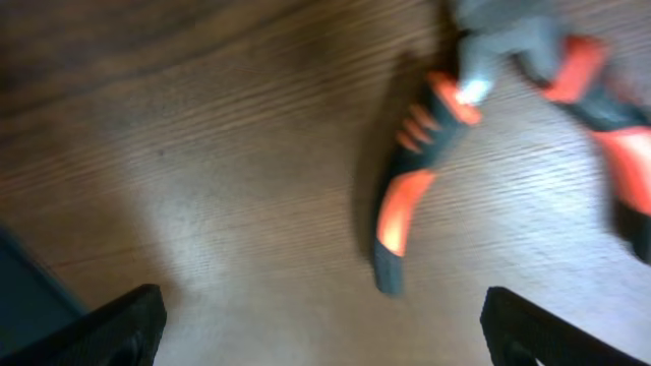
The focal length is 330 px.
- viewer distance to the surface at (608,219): 12.7 centimetres
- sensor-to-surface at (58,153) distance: 14.3 centimetres
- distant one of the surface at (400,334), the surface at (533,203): the surface at (400,334)
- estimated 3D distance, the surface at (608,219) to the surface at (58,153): 22.8 centimetres
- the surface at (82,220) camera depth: 16.1 centimetres
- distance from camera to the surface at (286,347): 19.2 centimetres
